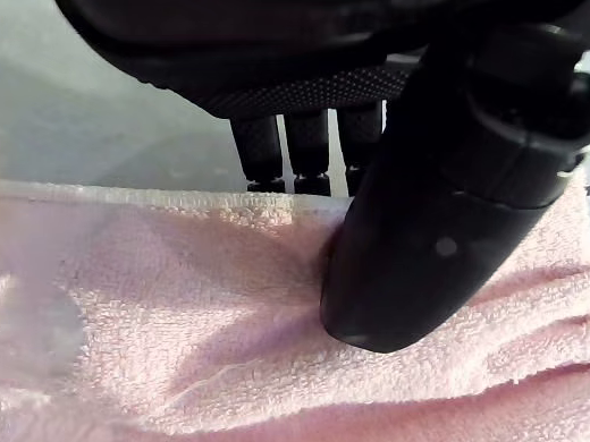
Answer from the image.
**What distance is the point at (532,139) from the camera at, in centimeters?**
The point at (532,139) sits about 4.6 cm away.

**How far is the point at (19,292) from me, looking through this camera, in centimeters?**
Approximately 13.0 cm.

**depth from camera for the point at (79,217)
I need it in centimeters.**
The point at (79,217) sits about 12.4 cm away.

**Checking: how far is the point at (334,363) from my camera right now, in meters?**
I'd estimate 0.098 m.

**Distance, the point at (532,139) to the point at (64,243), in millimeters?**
About 137 mm, straight-line.

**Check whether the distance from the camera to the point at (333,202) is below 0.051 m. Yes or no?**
no

